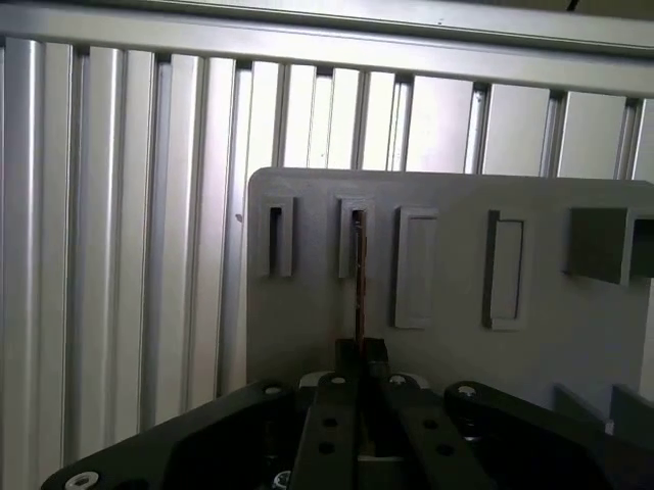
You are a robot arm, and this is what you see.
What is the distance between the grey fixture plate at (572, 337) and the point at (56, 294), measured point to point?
268 millimetres.

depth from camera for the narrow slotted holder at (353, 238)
189 millimetres.

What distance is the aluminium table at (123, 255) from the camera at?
206 millimetres.

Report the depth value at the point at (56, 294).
207 millimetres.

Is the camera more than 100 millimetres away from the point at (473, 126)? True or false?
True.

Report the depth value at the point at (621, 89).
202 millimetres.

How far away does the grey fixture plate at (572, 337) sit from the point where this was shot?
207 millimetres.

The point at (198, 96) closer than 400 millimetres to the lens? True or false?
True.

